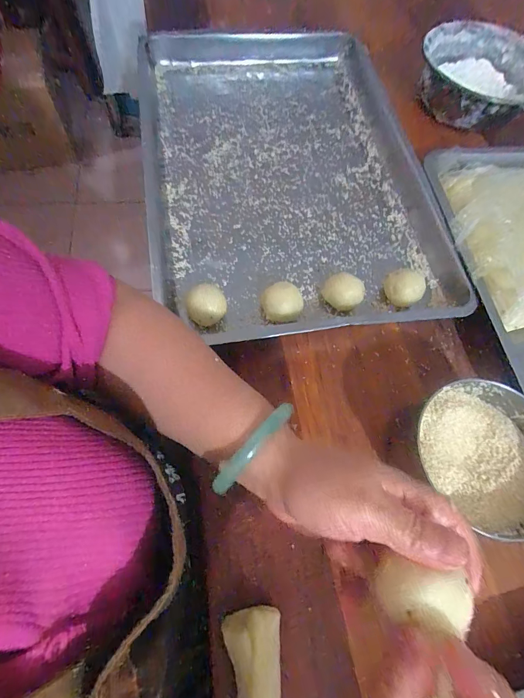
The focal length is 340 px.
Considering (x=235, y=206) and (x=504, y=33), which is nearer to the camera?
(x=235, y=206)

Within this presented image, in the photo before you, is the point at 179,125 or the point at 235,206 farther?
the point at 179,125

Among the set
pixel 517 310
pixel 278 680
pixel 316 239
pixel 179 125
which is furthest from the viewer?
pixel 179 125

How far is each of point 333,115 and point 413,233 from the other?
0.28 meters

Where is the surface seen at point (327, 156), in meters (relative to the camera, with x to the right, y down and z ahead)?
(0.107, -0.315, 0.558)

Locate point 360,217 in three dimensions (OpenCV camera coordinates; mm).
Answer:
(147, -196, 510)

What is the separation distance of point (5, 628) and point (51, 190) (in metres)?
0.41

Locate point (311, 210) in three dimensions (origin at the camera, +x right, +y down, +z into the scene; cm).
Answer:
(7.5, -20.9, 51.6)

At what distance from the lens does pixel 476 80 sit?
24.54 inches

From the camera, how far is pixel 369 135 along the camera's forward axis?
0.57 metres

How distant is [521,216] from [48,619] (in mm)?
607

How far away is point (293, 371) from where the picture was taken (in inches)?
16.02

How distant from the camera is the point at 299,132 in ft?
1.89

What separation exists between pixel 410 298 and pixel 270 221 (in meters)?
0.22

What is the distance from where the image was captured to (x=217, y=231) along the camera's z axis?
1.585 ft

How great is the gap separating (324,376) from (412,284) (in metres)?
0.17

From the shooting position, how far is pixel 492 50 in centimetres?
59.6

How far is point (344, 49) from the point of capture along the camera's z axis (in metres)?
0.60

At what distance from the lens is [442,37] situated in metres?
0.58

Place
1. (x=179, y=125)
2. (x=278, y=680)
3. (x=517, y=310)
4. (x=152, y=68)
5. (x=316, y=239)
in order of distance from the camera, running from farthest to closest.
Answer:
(x=152, y=68) → (x=179, y=125) → (x=316, y=239) → (x=517, y=310) → (x=278, y=680)

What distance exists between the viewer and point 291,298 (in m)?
0.41

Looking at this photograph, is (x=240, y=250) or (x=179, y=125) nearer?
(x=240, y=250)

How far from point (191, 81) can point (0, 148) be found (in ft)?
1.37
